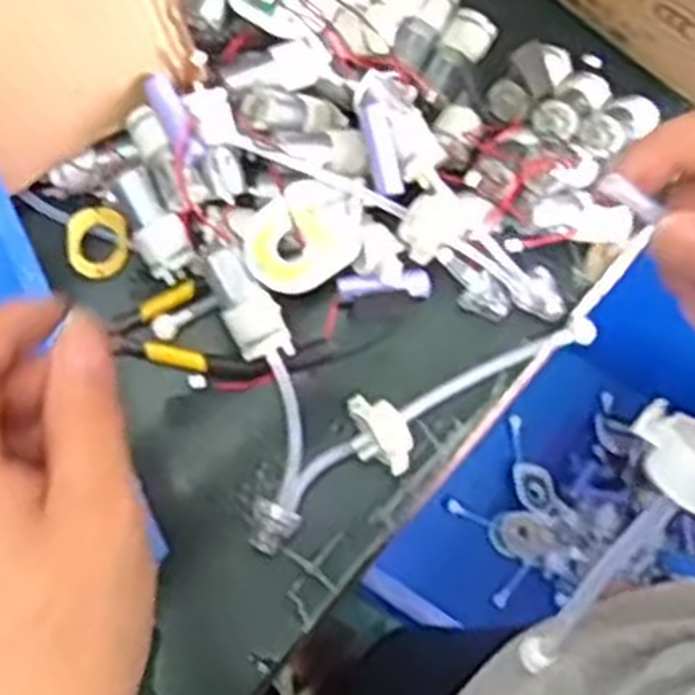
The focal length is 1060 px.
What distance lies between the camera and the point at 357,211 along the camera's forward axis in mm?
571

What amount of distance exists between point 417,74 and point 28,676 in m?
0.448

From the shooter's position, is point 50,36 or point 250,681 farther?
point 250,681

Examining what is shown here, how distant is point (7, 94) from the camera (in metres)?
0.520

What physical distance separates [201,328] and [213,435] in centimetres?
5.7

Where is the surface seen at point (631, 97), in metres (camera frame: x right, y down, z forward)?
(0.160, -0.143, 0.611)

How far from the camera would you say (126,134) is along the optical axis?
573 millimetres

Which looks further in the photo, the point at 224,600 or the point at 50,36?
the point at 224,600

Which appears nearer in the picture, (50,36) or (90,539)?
(90,539)

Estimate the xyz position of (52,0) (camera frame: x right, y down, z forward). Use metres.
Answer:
(-0.146, -0.171, 0.493)

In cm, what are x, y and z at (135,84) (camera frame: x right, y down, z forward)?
(-11.6, -14.4, 55.8)

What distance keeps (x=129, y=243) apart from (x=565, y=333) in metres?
0.244

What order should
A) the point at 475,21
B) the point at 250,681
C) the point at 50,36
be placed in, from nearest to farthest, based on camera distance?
the point at 50,36 → the point at 250,681 → the point at 475,21

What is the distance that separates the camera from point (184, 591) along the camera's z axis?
1.865ft

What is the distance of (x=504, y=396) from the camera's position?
603 millimetres

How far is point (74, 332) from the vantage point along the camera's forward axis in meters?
0.275

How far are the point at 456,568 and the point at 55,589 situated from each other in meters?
1.151

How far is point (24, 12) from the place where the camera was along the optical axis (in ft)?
1.602

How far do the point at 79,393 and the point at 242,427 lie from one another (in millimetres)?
311

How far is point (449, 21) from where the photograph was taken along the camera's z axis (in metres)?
0.625

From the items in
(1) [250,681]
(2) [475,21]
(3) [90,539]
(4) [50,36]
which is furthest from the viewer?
(2) [475,21]

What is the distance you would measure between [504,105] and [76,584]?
42.3cm

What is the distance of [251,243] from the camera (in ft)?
1.876
